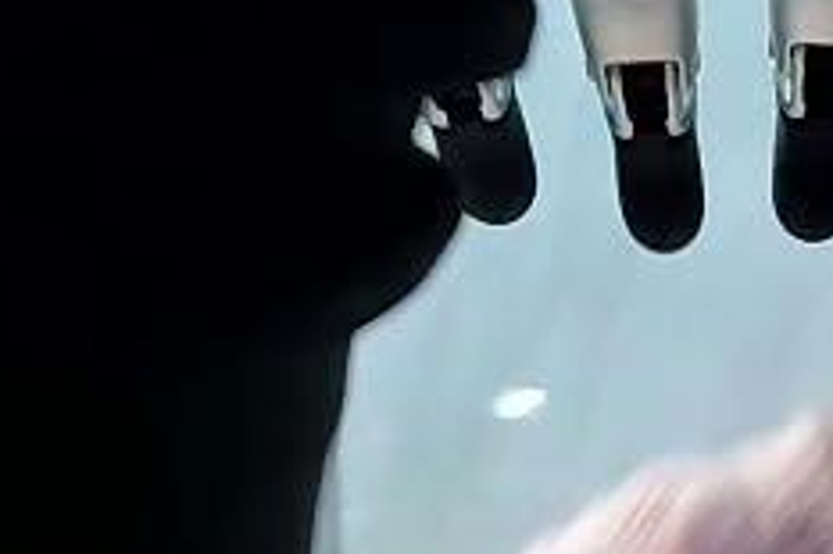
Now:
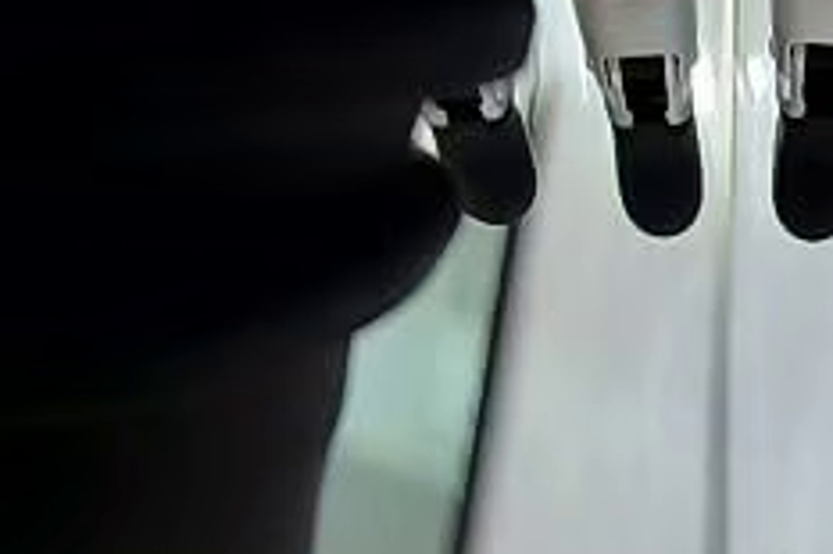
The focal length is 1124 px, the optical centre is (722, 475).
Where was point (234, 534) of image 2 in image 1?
on the gripper
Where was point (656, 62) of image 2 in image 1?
on the gripper
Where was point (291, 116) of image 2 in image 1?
on the gripper
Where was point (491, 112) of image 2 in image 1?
on the gripper
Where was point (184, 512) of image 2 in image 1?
on the gripper
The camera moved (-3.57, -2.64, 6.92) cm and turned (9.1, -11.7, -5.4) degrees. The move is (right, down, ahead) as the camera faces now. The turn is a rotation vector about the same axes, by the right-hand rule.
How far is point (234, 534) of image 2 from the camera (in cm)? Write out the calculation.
Match in image 1: it moves with the camera, so can't triangulate
Depth ≈ 6.4 cm
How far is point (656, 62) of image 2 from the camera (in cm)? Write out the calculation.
Match in image 1: it moves with the camera, so can't triangulate
Depth ≈ 15.9 cm
